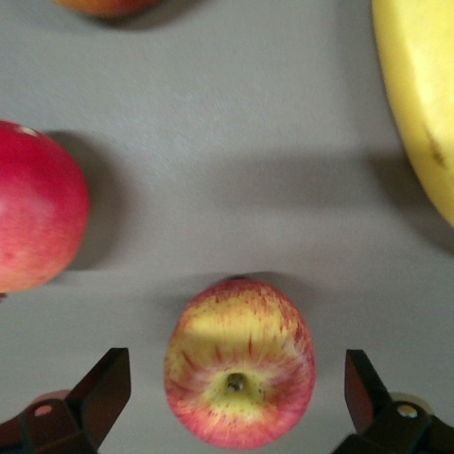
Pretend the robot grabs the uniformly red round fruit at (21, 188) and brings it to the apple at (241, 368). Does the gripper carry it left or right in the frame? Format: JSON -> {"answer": "right"}
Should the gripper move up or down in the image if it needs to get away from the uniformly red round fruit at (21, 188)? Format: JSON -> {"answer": "down"}
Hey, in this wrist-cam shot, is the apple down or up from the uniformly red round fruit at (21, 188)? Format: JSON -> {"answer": "down"}
